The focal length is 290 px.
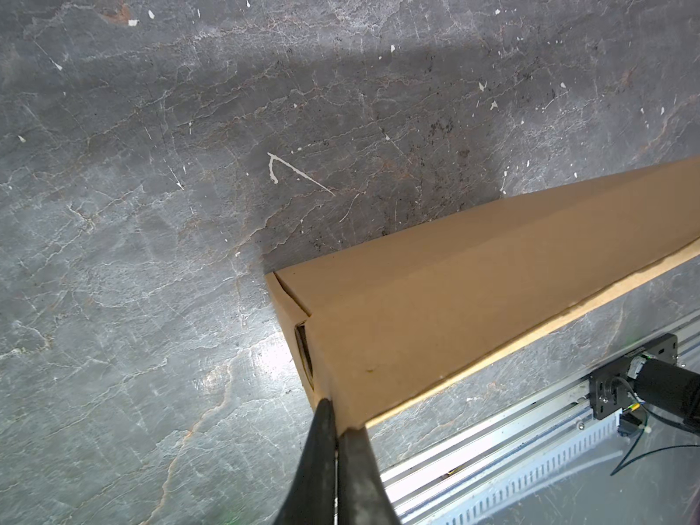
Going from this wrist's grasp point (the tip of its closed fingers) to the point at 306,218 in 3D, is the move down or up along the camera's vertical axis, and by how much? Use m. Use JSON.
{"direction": "up", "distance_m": 0.086}

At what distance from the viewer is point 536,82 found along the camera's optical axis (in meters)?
0.347

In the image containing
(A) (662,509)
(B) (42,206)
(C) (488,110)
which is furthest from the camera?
(A) (662,509)

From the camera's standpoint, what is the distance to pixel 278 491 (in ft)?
0.990

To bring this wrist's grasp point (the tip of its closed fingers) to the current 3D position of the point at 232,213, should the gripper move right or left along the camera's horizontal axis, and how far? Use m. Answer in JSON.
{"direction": "left", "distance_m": 0.097}

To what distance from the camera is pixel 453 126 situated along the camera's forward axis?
31.4 centimetres

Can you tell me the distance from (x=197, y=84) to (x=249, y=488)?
34.4 centimetres

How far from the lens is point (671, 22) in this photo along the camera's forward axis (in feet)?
1.387

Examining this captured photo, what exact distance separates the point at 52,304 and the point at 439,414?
38.7cm

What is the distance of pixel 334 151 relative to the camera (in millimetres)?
271

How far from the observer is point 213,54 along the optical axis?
0.224 m

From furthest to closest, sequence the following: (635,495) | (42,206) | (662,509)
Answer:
(662,509) → (635,495) → (42,206)

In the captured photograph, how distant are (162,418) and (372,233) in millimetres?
243

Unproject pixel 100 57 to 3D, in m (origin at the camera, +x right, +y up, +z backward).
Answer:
(-0.181, 0.139, -0.199)

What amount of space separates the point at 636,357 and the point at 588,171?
289 millimetres

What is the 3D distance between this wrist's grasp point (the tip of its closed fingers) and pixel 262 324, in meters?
0.190

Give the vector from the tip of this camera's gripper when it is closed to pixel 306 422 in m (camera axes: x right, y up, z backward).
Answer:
(-0.040, -0.103, -0.205)

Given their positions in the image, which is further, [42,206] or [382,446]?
[382,446]

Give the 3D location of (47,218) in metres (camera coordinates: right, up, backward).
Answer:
(-0.220, 0.030, -0.203)

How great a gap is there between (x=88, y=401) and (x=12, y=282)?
9.9 centimetres

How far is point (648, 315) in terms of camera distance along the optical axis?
49.8 cm

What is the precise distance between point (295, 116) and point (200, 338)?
0.201 meters

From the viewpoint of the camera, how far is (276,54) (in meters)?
0.241

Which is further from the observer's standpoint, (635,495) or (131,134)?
(635,495)

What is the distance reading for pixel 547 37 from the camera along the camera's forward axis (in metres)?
0.344

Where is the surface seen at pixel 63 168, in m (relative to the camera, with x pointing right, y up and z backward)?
(-0.209, 0.064, -0.201)

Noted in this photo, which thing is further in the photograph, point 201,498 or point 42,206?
point 201,498
